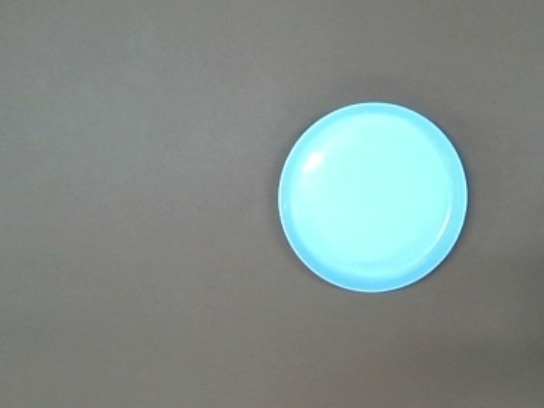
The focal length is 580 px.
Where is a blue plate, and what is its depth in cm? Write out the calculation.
Location: (371, 180)
Opposite edges: (306, 264), (439, 131)
Apparent size = √((439 - 306)² + (264 - 131)²) = 188 px
True size ≈ 18.5 cm
Depth = focal length × true size / apparent size = 580 × 18.5 / 188 = 57.1 cm
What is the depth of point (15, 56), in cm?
59.7
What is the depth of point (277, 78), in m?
0.580
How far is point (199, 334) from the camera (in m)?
0.629
